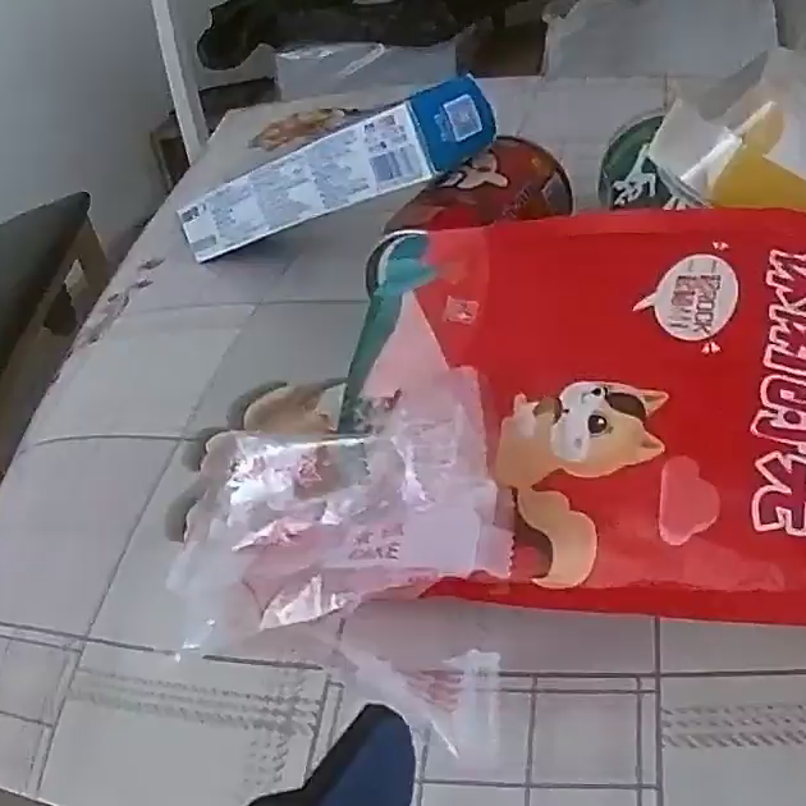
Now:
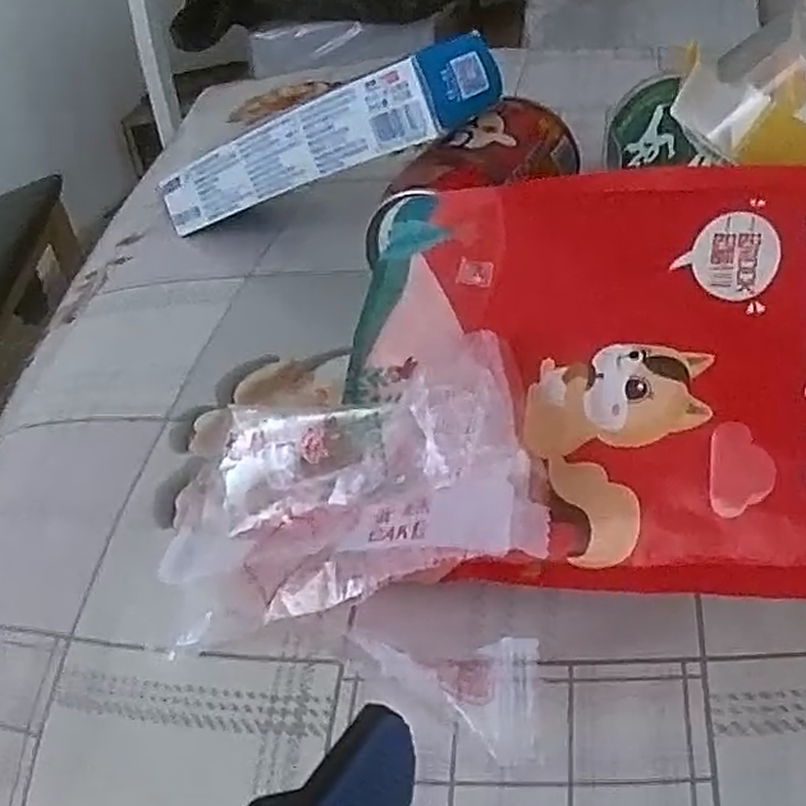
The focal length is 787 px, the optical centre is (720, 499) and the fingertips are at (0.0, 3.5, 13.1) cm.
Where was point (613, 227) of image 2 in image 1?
[585, 268]
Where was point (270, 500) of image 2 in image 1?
[269, 519]
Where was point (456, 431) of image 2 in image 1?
[432, 461]
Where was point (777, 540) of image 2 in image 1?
[718, 567]
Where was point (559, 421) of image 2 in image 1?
[527, 452]
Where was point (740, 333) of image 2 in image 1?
[694, 371]
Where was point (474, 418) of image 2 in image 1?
[448, 450]
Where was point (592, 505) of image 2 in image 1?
[555, 531]
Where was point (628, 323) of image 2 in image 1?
[594, 360]
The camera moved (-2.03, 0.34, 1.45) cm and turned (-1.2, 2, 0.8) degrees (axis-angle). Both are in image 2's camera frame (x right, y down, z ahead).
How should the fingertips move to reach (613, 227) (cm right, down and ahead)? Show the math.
In image 1: (585, 268)
Lens distortion: small
Without the rotation = (585, 268) rotated by (1.2, -2, -0.8) degrees = (552, 250)
Disparity in x = 552 − 613 = -61 px
Pixels from centre = 552 − 720 = -168 px
Depth = (focal length × move right − pixels from centre × move ahead) / disparity = (787 × (-2.03) − (-168) × 1.45) / (-61) = (-1597.61 − (-243.6)) / (-61) = -1354.01 / (-61) = 22.2 cm
Right of the camera ≈ -3.2 cm
Down from the camera ≈ -8.1 cm
From the fingertips = (right, down, depth) − fingertips = (-3.2, -8.1, 22.2) − (0.0, 3.5, 13.1) = (-3.2, -11.6, 9.1) cm
Between the fingers? no
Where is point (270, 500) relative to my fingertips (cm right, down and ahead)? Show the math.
In image 1: (269, 519)
Lens distortion: too large to triangulate
Depth ≈ 19.3 cm
Right of the camera ≈ -12.5 cm
Down from the camera ≈ 0.0 cm
From the fingertips = (right, down, depth) − fingertips = (-12.5, 0.0, 19.3) − (0.0, 3.5, 13.1) = (-12.5, -3.5, 6.2) cm
Between the fingers? no
